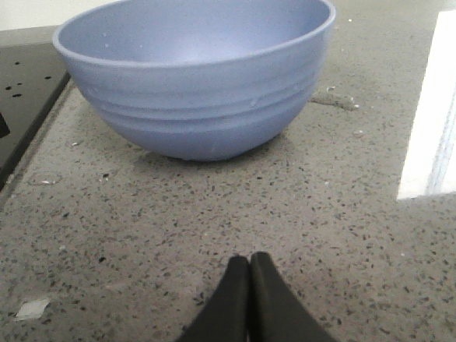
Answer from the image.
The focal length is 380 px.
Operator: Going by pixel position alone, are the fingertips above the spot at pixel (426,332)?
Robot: yes
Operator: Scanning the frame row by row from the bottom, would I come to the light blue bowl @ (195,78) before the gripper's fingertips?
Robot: no
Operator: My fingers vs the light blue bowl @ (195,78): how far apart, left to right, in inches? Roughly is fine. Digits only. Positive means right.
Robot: -1
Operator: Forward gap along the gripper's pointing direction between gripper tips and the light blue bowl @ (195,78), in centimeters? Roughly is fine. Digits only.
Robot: 6
